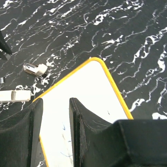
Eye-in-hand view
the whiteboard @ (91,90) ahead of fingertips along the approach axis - 0.06 meters
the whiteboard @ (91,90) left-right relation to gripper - right
